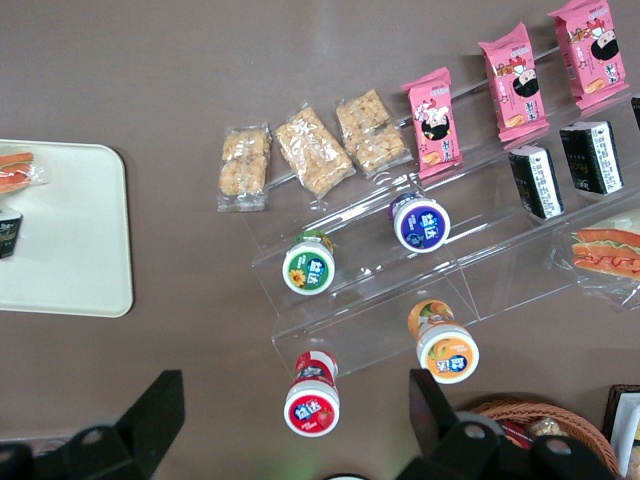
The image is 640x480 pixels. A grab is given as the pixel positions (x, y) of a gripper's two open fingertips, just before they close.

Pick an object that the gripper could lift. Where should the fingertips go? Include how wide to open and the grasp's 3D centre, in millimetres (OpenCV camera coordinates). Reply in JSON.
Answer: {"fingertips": [[216, 168], [276, 169]], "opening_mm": 84, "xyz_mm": [-108, -99, 535]}

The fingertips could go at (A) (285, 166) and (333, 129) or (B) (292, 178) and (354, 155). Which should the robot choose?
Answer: A

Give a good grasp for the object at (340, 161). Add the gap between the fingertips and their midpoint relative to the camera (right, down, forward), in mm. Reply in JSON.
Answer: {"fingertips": [[296, 181], [331, 125]], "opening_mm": 90, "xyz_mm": [-15, -118, 527]}

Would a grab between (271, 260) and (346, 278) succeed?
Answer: Yes

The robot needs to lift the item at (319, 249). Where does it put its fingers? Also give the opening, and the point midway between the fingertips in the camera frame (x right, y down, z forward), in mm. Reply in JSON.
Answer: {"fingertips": [[278, 254], [343, 270]], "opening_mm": 75, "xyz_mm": [-15, 24, 434]}

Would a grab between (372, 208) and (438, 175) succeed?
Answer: No

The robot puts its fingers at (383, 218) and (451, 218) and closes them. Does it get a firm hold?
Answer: Yes

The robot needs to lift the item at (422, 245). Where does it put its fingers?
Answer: [[392, 246], [441, 195]]

